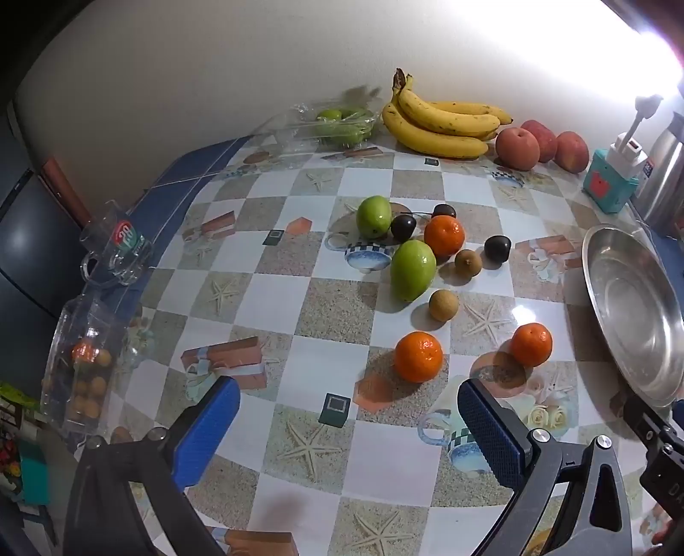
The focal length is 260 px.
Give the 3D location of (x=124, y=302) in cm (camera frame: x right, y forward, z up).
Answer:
(-33.2, 28.9, -0.1)

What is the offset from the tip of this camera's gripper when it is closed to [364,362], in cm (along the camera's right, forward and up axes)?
(1.5, 7.6, -1.5)

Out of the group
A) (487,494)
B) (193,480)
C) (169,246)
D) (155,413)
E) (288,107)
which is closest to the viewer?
(193,480)

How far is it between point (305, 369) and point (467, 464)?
0.15 m

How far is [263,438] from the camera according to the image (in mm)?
184

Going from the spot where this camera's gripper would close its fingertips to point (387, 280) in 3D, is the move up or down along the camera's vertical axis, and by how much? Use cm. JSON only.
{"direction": "up", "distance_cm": 5.4}

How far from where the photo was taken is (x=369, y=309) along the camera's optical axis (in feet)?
0.75

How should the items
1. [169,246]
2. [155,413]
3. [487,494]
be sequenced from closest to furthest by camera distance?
[487,494], [155,413], [169,246]

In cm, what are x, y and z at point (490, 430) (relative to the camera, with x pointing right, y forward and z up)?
(5.0, 7.3, -4.5)

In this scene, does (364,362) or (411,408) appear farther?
(364,362)

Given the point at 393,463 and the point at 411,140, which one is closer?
the point at 393,463

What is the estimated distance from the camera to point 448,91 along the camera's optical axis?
1.105 ft

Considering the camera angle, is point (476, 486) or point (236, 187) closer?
point (476, 486)

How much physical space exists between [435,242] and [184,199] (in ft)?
1.44

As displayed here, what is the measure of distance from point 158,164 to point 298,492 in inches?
34.41

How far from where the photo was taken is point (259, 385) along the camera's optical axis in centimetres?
20.7

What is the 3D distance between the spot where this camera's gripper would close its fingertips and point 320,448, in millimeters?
91

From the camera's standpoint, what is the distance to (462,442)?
161 mm

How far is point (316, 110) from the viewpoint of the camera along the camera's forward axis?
16.14 inches

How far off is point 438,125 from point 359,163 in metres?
0.13

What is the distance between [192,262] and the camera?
297 mm

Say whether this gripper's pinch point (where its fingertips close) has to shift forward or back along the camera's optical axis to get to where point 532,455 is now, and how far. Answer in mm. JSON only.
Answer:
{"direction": "back", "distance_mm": 77}

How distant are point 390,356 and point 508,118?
432 mm

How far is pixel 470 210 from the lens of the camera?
0.887 feet

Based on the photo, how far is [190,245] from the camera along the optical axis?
0.32 meters

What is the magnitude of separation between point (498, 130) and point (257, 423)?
1.864 feet

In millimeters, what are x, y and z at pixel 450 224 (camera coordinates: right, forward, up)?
(97, 223, 71)
